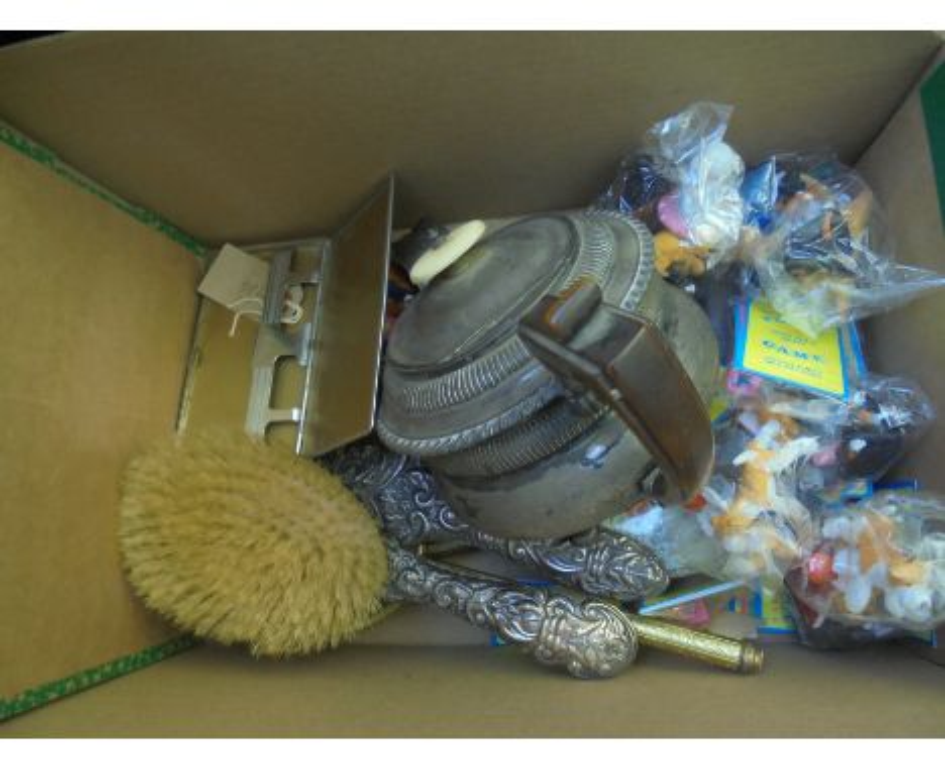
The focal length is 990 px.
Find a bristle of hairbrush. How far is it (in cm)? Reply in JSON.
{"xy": [249, 545], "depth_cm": 41.9}
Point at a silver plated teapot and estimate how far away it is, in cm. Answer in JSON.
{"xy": [552, 378], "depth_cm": 34.4}
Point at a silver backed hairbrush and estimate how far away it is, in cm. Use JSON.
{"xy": [439, 523], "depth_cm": 45.7}
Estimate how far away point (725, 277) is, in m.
0.458
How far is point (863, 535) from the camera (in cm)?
41.1
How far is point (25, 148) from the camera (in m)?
0.436
